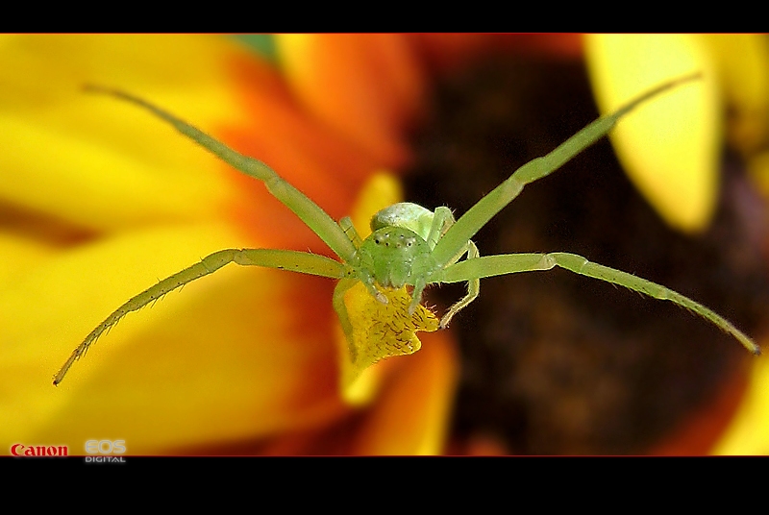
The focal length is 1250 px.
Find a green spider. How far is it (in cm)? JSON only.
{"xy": [405, 237], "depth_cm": 3.4}
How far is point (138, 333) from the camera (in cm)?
3.8
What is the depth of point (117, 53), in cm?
4.0
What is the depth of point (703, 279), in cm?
4.0
